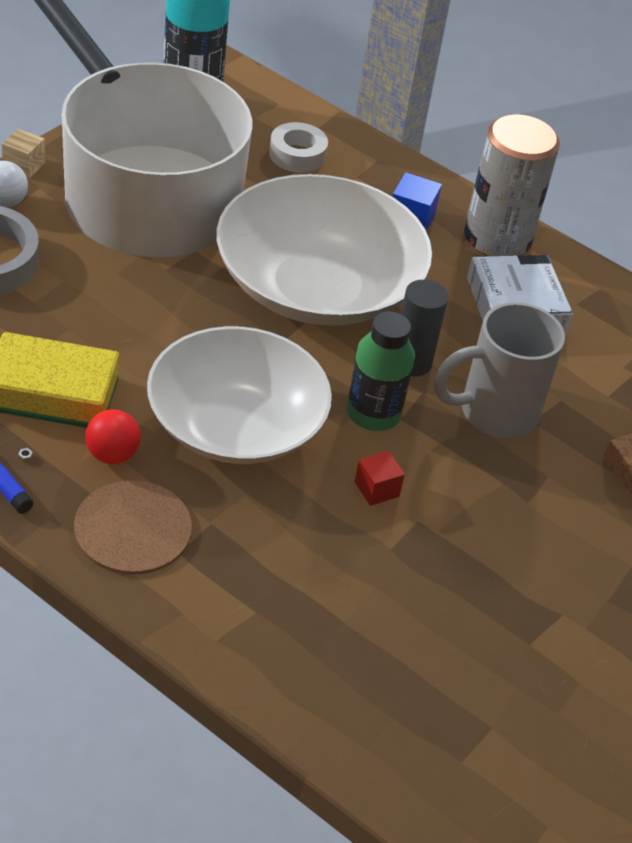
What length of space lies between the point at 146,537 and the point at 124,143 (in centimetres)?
48.6

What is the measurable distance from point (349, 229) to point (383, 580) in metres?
0.397

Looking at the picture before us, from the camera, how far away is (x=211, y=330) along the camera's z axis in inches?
49.43

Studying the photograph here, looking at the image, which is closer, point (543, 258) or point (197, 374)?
point (197, 374)

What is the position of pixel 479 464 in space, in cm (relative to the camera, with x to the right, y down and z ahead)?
(13.4, 3.5, 124.0)

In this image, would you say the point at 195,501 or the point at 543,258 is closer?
the point at 195,501

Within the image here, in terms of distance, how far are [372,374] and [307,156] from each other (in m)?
0.345

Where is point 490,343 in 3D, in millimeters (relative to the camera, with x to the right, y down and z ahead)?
(139, -62, 1209)

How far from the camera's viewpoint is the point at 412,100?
2870 mm

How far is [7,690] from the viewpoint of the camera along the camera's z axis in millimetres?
2107

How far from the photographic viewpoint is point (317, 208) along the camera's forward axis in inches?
55.43

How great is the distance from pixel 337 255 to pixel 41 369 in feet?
1.054

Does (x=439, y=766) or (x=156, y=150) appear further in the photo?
(x=156, y=150)

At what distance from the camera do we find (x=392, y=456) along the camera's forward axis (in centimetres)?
119.8

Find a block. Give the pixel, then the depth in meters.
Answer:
(379,477), 1.181 meters

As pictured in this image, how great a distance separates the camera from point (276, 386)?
126.1cm

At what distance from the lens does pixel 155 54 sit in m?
3.224

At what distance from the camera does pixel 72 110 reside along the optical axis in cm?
138.1

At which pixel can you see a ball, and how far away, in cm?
(113, 436), 116.5 cm
